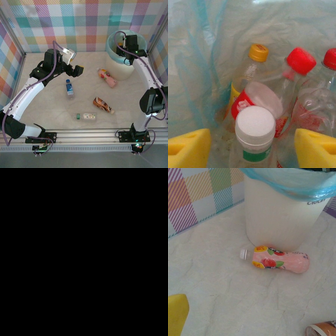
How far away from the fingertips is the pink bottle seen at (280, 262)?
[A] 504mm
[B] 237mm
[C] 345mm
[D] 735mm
C
